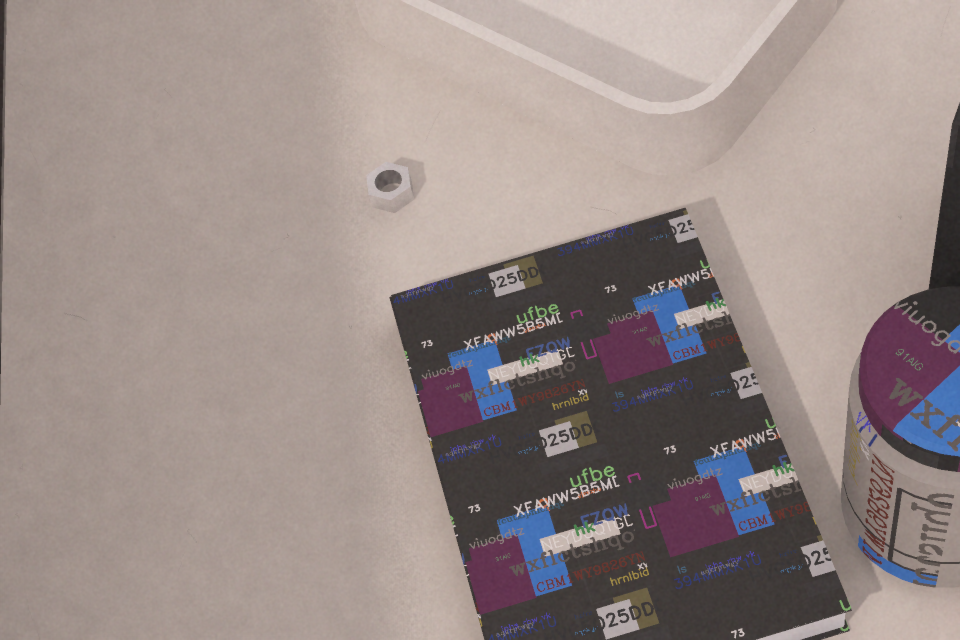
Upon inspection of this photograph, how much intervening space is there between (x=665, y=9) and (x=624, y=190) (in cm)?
10.5

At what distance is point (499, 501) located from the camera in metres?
0.663

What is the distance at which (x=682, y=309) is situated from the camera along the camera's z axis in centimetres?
69.8

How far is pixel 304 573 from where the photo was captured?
2.234 ft

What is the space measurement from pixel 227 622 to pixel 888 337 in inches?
11.07

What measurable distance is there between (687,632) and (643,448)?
78mm

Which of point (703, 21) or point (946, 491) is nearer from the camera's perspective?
point (946, 491)

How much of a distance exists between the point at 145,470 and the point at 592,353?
0.638ft

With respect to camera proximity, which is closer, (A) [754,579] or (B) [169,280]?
(A) [754,579]

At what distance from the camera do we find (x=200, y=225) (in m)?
0.783

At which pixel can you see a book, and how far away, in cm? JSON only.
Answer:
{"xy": [613, 449], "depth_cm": 66.8}

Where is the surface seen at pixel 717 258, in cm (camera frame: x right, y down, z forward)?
(10.2, -2.6, 73.3)

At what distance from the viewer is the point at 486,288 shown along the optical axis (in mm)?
717

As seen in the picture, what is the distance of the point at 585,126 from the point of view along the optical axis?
2.504ft

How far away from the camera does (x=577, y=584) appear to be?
2.098 ft

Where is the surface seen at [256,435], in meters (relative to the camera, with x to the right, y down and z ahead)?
(-0.094, 0.049, 0.719)

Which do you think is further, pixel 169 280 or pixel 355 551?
pixel 169 280

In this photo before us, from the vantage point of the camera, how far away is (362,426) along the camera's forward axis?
0.714 metres
